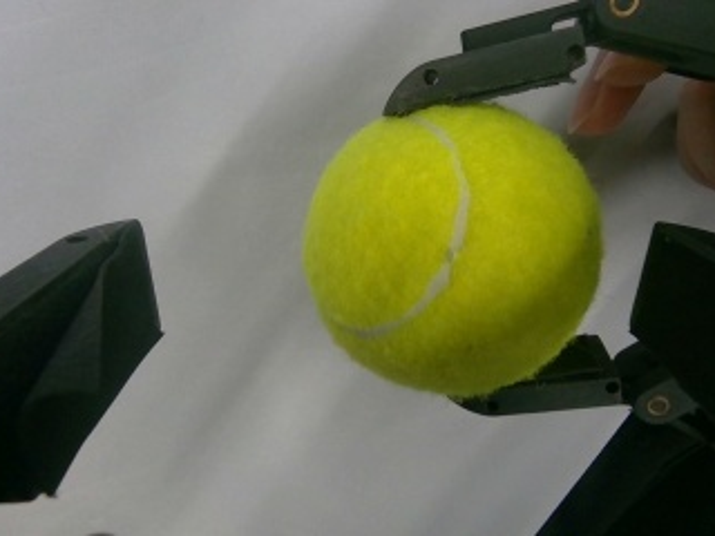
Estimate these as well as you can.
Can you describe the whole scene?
A fuzzy yellow-green tennis ball sits between two dark gripper fingers in front of a plain pale surface. Other dark pieces show at the left and right edges. Part of a person's hand is visible at the upper right.

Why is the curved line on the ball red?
The curved line on the ball is white, not red.

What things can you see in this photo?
I can see a yellow-green tennis ball, dark gripper parts, some human fingers and a plain pale surface.

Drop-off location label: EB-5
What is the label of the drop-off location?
The drop-off location is labelled EB-5.

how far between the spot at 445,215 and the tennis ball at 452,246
~0.006 metres

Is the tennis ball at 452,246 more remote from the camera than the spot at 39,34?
no

